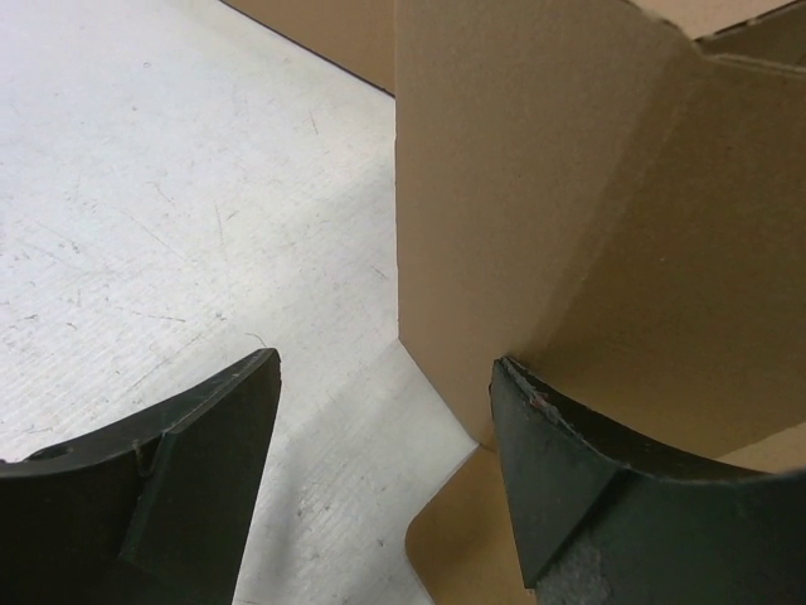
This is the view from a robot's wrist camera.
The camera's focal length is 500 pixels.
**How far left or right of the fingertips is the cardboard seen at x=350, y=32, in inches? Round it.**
left by 1

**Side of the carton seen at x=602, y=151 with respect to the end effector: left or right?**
right

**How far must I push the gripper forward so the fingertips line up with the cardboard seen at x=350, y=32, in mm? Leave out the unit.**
235

